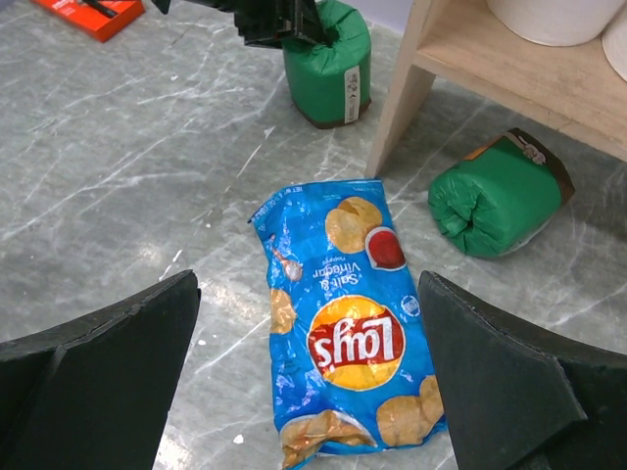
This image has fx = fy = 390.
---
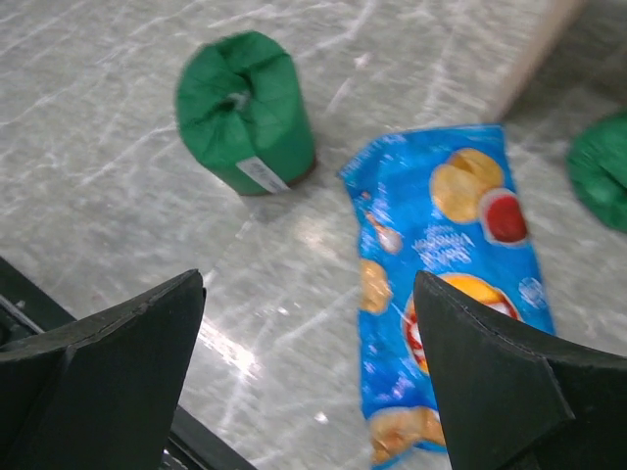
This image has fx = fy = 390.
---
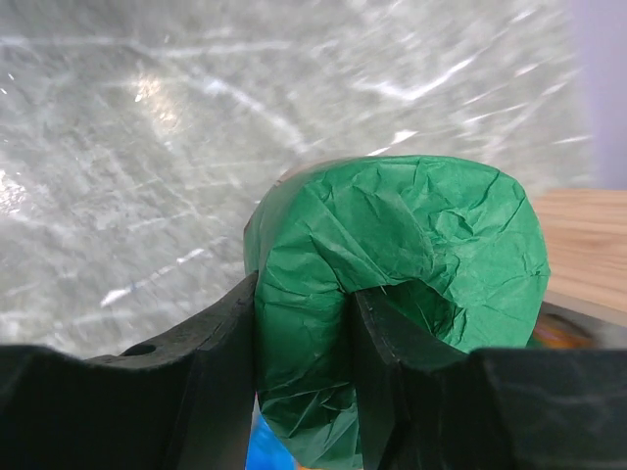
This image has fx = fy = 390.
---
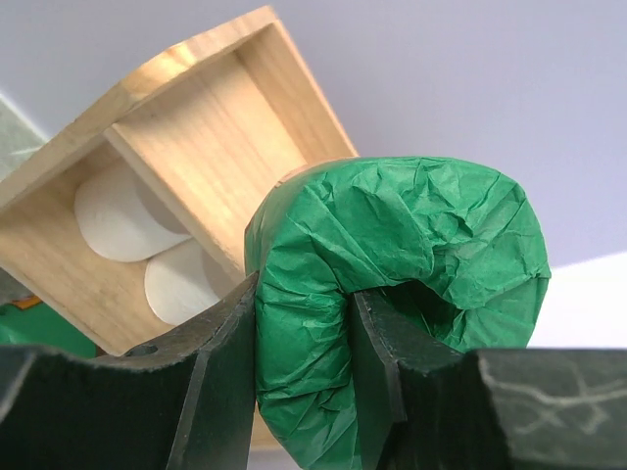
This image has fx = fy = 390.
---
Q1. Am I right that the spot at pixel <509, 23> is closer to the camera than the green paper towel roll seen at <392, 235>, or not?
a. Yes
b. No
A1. b

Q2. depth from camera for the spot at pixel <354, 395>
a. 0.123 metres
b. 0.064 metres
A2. a

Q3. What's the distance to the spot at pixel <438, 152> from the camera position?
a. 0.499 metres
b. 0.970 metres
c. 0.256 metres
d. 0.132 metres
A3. a

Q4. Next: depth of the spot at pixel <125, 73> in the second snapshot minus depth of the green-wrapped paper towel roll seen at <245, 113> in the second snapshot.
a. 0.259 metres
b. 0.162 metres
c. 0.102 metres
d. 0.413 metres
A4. b

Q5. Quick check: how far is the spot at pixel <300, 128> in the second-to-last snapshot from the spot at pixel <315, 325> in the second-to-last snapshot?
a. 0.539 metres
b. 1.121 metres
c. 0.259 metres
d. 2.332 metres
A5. c

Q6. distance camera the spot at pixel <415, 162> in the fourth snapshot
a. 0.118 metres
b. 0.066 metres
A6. a

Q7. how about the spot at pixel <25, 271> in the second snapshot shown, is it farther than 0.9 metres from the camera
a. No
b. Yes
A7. a

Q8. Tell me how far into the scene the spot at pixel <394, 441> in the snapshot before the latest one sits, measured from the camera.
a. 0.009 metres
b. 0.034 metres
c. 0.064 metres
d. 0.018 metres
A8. c

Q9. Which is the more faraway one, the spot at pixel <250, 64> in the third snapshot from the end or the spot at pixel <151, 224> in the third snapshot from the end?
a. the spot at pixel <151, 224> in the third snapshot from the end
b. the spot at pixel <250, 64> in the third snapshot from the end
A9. a

